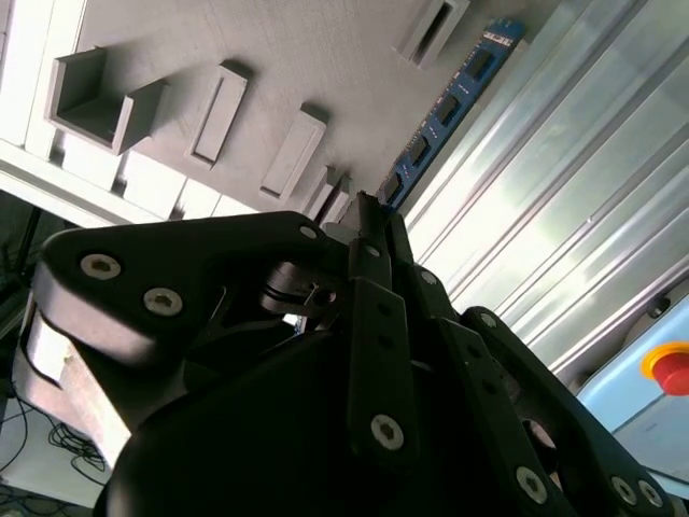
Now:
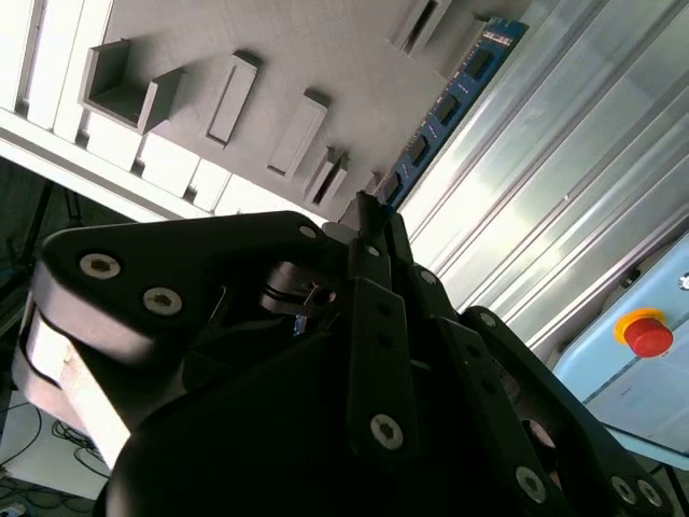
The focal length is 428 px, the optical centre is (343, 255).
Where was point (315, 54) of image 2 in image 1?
[313, 64]
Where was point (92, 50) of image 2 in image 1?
[57, 60]
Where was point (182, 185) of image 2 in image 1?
[168, 206]
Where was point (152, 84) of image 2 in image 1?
[127, 99]
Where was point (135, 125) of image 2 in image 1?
[109, 145]
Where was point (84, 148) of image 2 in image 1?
[59, 165]
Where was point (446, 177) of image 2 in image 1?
[457, 198]
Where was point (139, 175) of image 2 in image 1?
[120, 195]
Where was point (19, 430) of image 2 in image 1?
[12, 440]
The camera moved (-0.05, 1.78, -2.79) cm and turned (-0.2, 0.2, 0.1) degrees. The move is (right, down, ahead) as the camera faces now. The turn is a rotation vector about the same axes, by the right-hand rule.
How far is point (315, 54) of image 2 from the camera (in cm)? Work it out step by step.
Same point in image 1: (313, 64)
Lens distortion: small
With the camera's turn undone = (313, 64) rotated by (0.2, -0.2, -0.1) degrees = (311, 62)
Parallax in y = 62 - 54 = 8 px, too small to triangulate
Depth ≈ 25.4 cm
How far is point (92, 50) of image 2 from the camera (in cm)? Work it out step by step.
Same point in image 1: (57, 60)
Lens distortion: small
With the camera's turn undone = (57, 60) rotated by (0.2, -0.2, -0.1) degrees = (54, 58)
Parallax in x = 54 - 92 = -38 px
Pixels from centre = 54 - 343 = -289 px
Depth = (focal length · move right - pixels from centre · move ahead) / parallax = (428 · (-0.05) - (-289) · (-2.79)) / (-38) = (-21.4 - 806.31) / (-38) = -827.71 / (-38) = 21.8 cm
